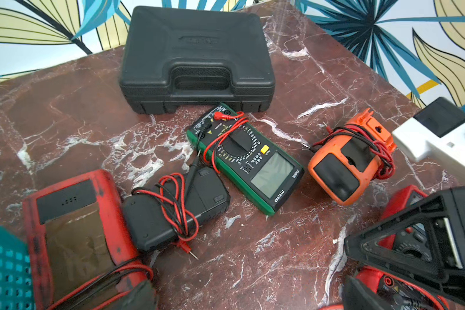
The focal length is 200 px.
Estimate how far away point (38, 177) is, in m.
0.268
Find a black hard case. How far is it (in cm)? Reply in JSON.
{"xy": [196, 55], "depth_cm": 30.9}
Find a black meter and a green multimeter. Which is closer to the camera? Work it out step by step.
Black meter: at (148, 222), depth ~ 22.2 cm
Green multimeter: at (248, 162), depth ~ 27.9 cm
Depths: 22.2 < 27.9
Answer: black meter
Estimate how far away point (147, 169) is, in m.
0.291
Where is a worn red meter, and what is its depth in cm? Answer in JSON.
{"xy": [74, 229], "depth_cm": 21.1}
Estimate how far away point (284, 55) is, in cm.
44.2
